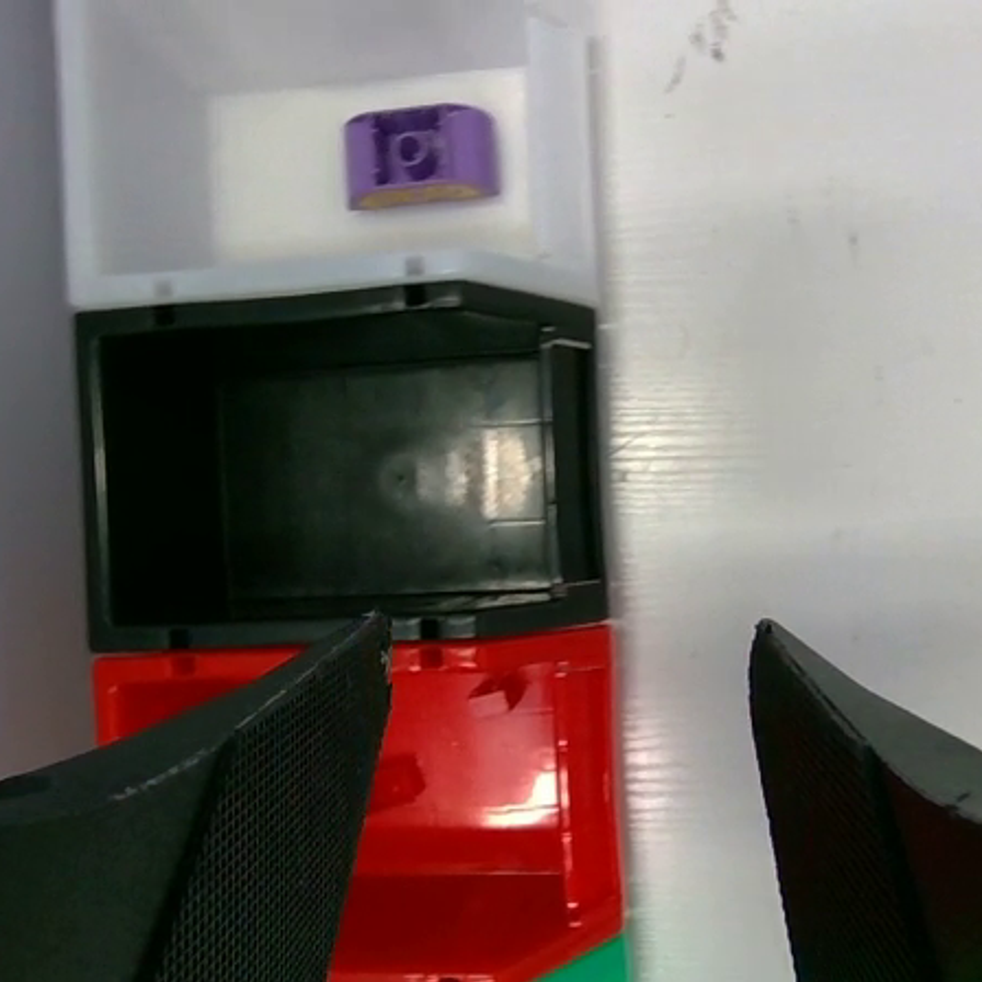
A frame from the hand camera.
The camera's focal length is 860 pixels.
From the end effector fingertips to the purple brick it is 263 mm.
